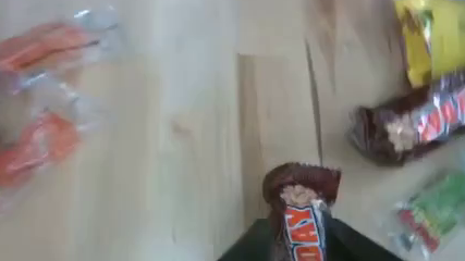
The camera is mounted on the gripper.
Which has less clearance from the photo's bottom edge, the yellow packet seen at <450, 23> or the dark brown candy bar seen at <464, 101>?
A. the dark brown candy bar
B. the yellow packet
A
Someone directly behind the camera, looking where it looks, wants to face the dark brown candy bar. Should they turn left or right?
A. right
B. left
A
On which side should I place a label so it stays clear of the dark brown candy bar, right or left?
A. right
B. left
B
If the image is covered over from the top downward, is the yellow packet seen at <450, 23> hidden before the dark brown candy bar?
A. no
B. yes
B
